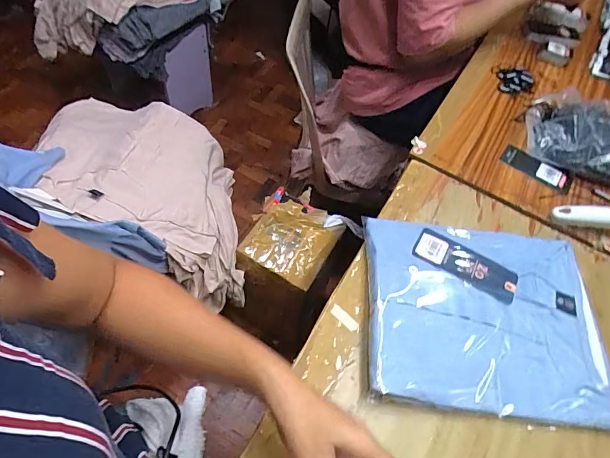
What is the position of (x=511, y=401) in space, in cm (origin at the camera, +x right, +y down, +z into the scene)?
(20.6, 17.3, 40.1)

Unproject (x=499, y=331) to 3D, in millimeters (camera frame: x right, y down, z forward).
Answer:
(209, 110, 431)

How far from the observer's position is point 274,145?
177.4cm

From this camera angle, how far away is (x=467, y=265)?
0.46 meters

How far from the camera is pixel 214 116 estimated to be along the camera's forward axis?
1.82 meters

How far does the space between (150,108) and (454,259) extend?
88.0 cm

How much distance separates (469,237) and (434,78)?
49.5 cm

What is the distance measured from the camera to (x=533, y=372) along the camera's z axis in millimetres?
416

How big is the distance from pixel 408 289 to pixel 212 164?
725mm

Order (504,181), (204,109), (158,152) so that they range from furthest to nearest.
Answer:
(204,109), (158,152), (504,181)

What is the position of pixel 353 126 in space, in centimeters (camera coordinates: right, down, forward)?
(12.2, -25.9, 101.5)

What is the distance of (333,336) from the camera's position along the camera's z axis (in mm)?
429

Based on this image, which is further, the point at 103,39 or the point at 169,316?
the point at 103,39

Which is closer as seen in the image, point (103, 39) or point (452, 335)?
point (452, 335)

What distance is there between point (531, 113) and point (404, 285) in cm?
42.7

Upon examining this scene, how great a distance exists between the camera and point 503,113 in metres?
0.69

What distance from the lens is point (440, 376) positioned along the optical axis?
402mm

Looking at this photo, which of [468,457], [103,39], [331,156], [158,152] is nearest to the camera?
[468,457]

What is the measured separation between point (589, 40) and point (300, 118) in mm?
773

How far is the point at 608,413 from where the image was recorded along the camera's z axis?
40.5cm

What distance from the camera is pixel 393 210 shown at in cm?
52.8

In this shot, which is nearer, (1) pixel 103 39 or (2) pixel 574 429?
(2) pixel 574 429

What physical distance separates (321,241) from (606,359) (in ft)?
2.14
